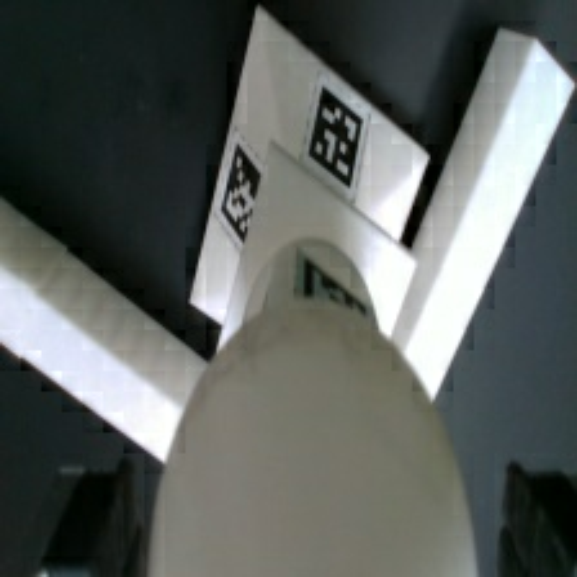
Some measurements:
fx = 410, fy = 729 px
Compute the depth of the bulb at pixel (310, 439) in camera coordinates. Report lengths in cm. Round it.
It's 6 centimetres away.

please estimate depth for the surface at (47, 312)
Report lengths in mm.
180 millimetres or so.

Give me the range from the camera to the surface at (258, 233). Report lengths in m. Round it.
Close to 0.14 metres.

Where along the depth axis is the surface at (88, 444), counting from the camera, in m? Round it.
Roughly 0.23 metres.

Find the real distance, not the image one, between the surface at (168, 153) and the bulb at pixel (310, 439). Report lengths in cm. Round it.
It comes to 15 centimetres.

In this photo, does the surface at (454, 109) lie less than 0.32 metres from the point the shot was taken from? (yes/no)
yes

